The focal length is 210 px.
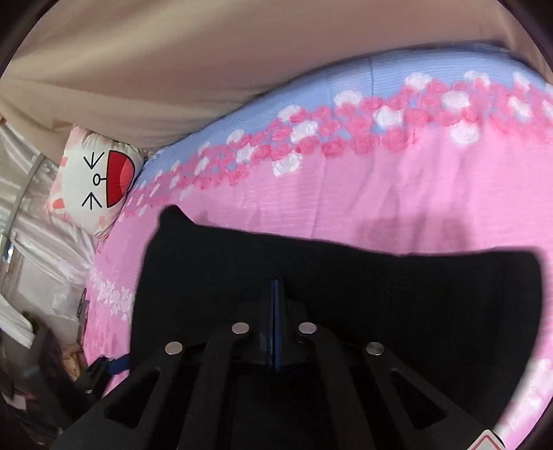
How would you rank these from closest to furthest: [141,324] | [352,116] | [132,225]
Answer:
1. [141,324]
2. [352,116]
3. [132,225]

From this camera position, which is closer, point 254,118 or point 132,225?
point 254,118

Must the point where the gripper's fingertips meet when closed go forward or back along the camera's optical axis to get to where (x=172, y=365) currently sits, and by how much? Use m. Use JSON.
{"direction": "back", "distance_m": 0.073}

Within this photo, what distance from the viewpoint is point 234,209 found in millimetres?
241

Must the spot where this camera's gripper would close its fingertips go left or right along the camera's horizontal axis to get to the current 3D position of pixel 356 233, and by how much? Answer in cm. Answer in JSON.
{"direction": "right", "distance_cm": 5.8}

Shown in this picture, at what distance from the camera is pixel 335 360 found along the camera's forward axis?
0.199 feet

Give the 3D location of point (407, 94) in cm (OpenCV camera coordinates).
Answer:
(15.2, -16.0, 17.6)

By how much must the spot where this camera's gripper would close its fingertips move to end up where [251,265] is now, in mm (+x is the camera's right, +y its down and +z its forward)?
(-18, -15, 12)

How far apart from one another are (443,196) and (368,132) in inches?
4.09

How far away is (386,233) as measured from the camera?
0.455 feet

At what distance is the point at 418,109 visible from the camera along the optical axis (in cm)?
16.1

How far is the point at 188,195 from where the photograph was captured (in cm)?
32.2

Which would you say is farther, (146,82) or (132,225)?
(132,225)

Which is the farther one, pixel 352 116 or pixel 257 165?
pixel 257 165

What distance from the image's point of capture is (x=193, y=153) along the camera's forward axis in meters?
0.40

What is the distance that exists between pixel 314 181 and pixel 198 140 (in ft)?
1.12

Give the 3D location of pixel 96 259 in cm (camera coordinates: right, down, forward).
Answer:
(-65.5, 9.7, 56.5)

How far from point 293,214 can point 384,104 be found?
0.17 m

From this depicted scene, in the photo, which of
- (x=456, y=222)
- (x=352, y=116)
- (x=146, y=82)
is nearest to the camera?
(x=456, y=222)

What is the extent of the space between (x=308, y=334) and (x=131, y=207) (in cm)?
62.2

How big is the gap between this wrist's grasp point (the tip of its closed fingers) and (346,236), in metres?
0.07

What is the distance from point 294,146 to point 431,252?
0.19 m

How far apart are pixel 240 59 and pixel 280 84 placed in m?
0.11

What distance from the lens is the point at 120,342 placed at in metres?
0.26

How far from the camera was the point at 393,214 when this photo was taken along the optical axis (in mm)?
142

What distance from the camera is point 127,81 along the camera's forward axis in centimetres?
23.1

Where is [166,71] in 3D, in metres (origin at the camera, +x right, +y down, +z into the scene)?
(-0.168, -0.243, 0.221)
